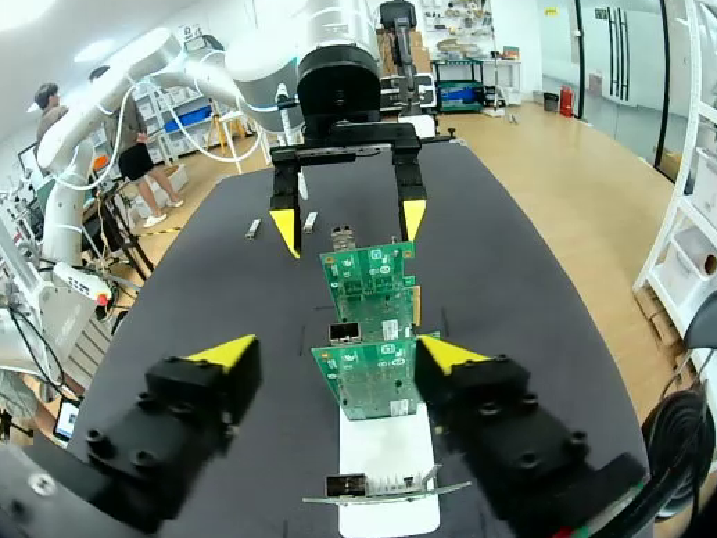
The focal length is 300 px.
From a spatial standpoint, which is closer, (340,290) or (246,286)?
(340,290)

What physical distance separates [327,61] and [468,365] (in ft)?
0.68

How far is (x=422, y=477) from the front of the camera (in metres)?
0.19

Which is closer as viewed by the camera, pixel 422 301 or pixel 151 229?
pixel 422 301

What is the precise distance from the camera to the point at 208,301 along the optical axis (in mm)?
394

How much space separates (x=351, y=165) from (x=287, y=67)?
1.196 feet

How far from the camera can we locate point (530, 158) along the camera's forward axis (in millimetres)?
2089

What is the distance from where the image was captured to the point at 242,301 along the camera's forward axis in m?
0.39

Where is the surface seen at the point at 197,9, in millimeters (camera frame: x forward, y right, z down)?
(2377, -2263, -3580)

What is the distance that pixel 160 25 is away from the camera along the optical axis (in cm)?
239.9

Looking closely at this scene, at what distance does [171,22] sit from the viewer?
2426 millimetres

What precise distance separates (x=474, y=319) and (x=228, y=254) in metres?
0.40

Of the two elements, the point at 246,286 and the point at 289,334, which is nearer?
the point at 289,334

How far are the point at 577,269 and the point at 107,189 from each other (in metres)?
2.46

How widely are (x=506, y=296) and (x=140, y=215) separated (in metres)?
3.36

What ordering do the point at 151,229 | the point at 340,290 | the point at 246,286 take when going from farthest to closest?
the point at 151,229 > the point at 246,286 > the point at 340,290

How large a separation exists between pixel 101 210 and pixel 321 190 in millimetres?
1253

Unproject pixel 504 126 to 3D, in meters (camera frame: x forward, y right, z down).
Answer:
(2.715, 1.665, -1.548)

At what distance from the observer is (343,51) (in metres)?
0.18

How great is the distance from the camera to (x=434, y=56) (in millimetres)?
3087

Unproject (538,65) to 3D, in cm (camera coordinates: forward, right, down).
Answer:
(305.9, 286.9, -302.4)

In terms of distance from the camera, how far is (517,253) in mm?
365

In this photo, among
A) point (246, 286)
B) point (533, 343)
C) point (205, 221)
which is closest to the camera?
point (533, 343)
